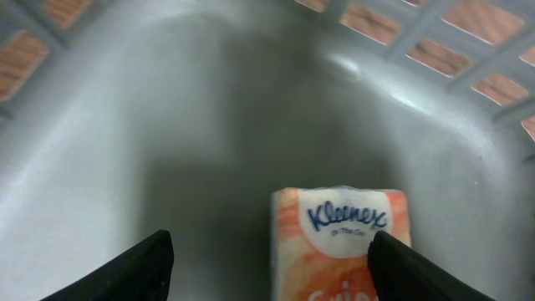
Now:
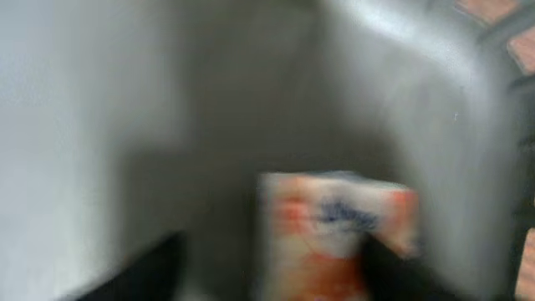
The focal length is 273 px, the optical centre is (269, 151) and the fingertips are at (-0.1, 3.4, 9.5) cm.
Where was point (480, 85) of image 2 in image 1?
[497, 155]
